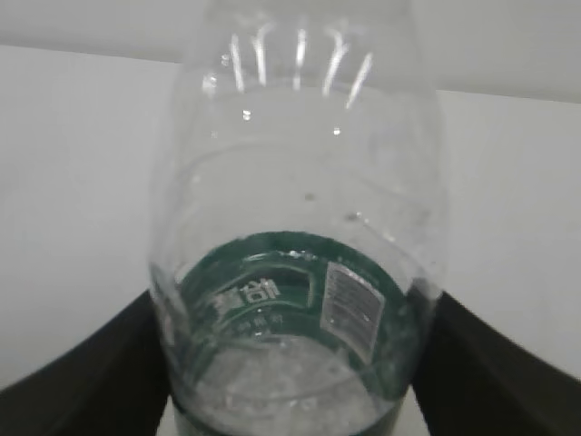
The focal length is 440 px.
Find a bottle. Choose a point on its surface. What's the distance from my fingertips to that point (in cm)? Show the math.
Where the fingertips would meet: at (288, 295), depth ≈ 12.1 cm
Bottle: at (300, 182), depth ≈ 28.8 cm
Ahead = object depth - fingertip depth = 28.8 - 12.1 = 16.7 cm
Right of the fingertips ≈ 0.6 cm
Down from the fingertips ≈ -3.8 cm
Total distance = √(ahead² + right² + down²) = √(16.7² + 0.6² + (-3.8)²) = 17.1 cm
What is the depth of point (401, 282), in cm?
22.7
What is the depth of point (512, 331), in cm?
20.3
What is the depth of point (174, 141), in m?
0.32
